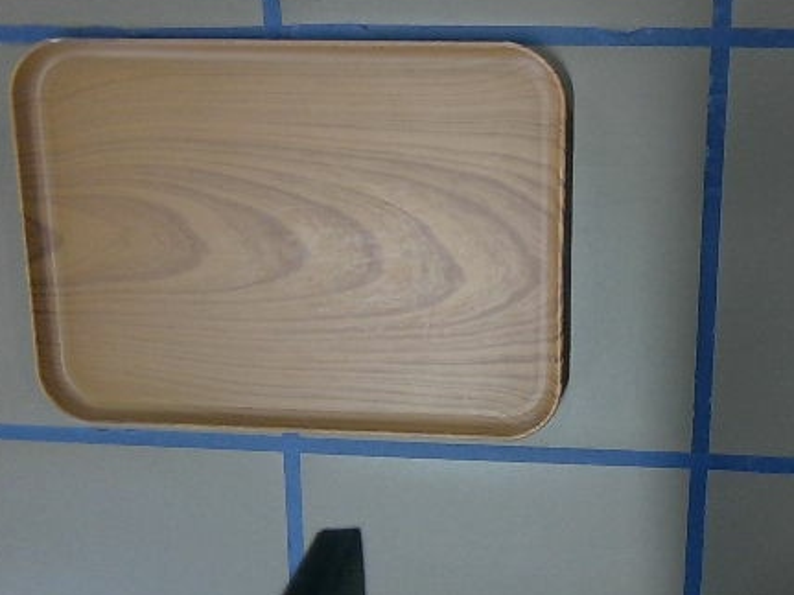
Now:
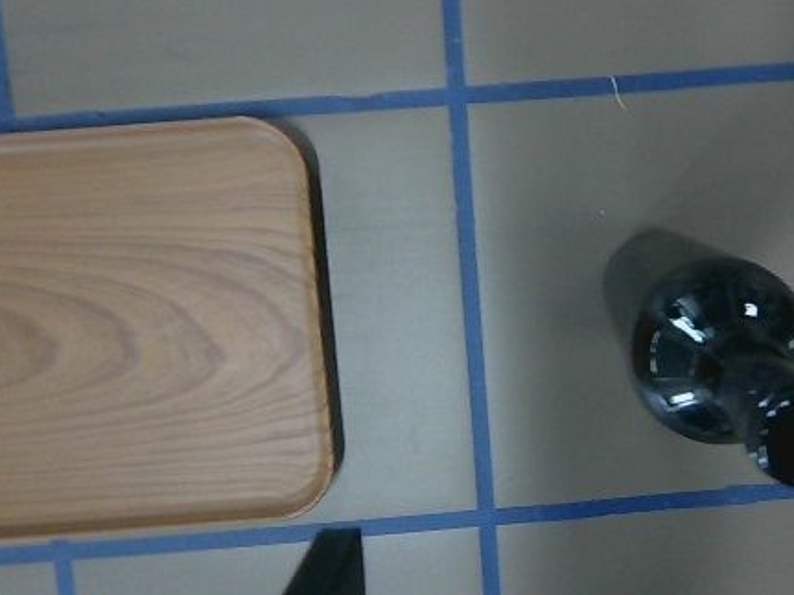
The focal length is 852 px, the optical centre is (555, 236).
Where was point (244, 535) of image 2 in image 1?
[462, 449]
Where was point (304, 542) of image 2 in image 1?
[519, 462]
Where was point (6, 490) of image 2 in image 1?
[246, 382]
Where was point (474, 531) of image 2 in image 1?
[685, 472]
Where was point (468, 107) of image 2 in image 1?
[731, 50]
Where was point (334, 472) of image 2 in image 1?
[559, 400]
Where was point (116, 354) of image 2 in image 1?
[361, 265]
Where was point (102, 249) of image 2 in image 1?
[356, 162]
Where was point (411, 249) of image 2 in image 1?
[656, 190]
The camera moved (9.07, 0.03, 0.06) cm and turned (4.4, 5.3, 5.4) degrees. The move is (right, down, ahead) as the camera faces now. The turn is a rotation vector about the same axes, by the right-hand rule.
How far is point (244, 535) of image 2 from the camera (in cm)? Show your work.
In image 1: (462, 449)
Lens distortion: small
With the camera's turn undone = (462, 449) rotated by (-4.4, -5.3, -5.4) degrees = (403, 535)
Disparity in x = 403 - 244 = 159 px
Pixels from centre = 403 - 555 = -152 px
Depth = (focal length × move right - pixels from centre × move ahead) / disparity = (852 × 9.07 - (-152) × 0.06) / 159 = (7727.64 - (-9.12)) / 159 = 7736.76 / 159 = 48.7 cm
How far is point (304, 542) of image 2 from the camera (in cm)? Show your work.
In image 1: (519, 462)
Lens distortion: small
With the camera's turn undone = (519, 462) rotated by (-4.4, -5.3, -5.4) degrees = (463, 542)
Disparity in x = 463 - 304 = 159 px
Pixels from centre = 463 - 555 = -92 px
Depth = (focal length × move right - pixels from centre × move ahead) / disparity = (852 × 9.07 - (-92) × 0.06) / 159 = (7727.64 - (-5.52)) / 159 = 7733.16 / 159 = 48.6 cm
